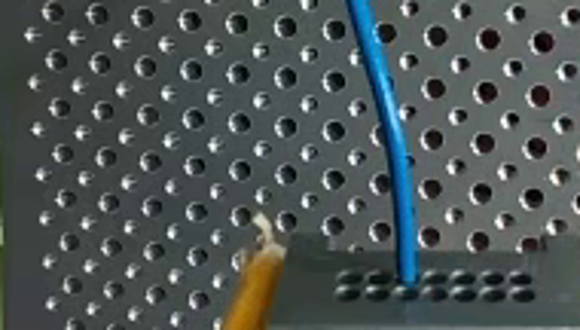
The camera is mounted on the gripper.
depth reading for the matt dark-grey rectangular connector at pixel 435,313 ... 106 millimeters.
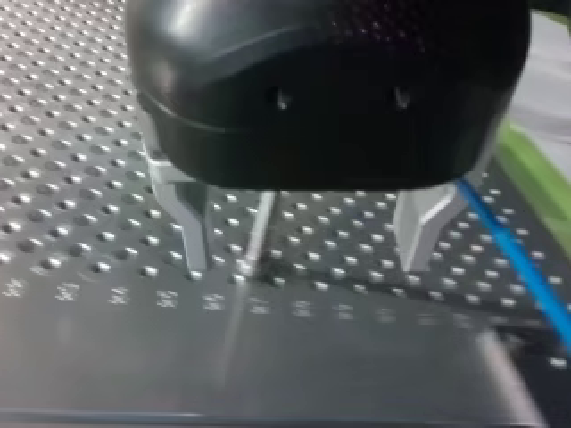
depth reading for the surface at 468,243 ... 313 millimeters.
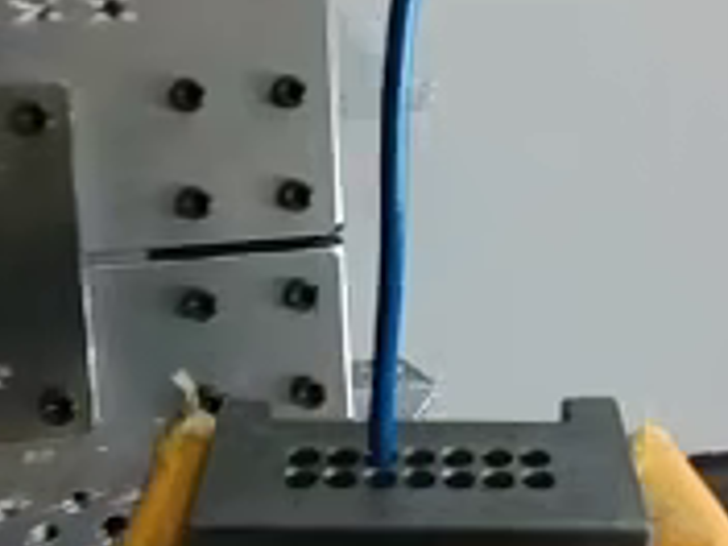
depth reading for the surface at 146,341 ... 365 millimeters.
